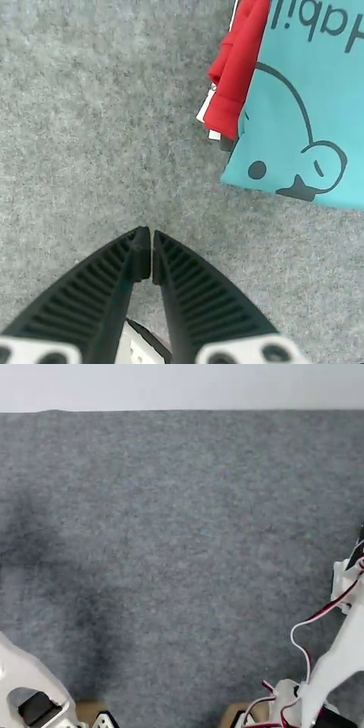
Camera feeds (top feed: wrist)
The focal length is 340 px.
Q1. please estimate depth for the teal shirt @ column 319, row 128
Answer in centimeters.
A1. 18.2 centimeters

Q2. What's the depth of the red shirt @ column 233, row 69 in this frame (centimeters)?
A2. 18.6 centimeters

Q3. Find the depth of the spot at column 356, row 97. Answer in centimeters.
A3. 17.9 centimeters

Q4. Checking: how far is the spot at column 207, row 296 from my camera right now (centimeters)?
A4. 9.6 centimeters

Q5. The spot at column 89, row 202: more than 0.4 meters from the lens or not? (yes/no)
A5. no

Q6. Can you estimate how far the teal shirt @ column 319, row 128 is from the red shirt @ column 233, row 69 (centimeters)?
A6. 5.5 centimeters

